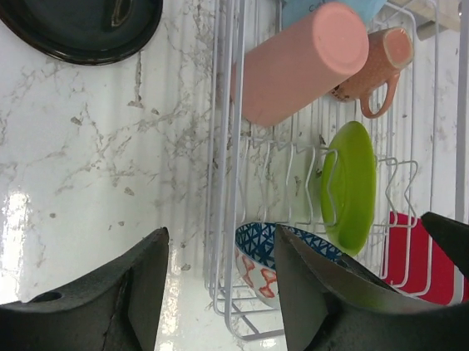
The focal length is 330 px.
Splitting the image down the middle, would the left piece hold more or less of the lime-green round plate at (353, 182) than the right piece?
Less.

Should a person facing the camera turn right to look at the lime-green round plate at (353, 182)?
No.

